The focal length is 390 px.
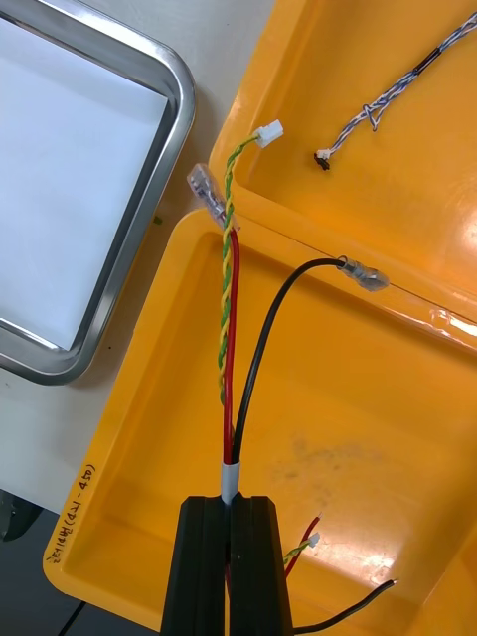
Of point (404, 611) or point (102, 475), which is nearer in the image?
point (102, 475)

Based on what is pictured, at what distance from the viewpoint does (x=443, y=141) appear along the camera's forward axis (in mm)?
278

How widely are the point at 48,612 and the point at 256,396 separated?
1.162 feet

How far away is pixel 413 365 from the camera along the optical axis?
1.024ft

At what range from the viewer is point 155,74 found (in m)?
0.269

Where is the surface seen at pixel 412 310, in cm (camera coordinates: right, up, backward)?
(11.2, 0.4, -23.9)

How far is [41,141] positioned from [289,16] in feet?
0.641

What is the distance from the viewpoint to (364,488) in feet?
1.100

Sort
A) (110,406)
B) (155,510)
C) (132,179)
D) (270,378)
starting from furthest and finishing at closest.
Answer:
(155,510) > (270,378) > (132,179) > (110,406)

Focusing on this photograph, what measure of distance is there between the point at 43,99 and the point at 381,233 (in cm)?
26.9

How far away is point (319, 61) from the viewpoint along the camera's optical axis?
27.2 cm

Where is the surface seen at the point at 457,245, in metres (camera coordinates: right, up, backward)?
(0.171, 0.054, -0.292)

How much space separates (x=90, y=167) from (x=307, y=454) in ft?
0.946

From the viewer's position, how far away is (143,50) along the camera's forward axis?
25.2 centimetres

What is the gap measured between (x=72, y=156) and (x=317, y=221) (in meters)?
0.191

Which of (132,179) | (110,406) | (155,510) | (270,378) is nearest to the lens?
(110,406)

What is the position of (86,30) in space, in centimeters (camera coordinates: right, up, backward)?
(-9.5, 19.0, -25.6)

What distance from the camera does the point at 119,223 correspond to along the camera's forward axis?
302 millimetres

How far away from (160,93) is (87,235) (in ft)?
0.384

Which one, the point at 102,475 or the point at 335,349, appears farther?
the point at 335,349

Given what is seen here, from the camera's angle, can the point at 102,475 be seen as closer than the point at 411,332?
Yes

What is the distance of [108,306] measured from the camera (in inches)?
11.39

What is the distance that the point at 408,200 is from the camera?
287 millimetres
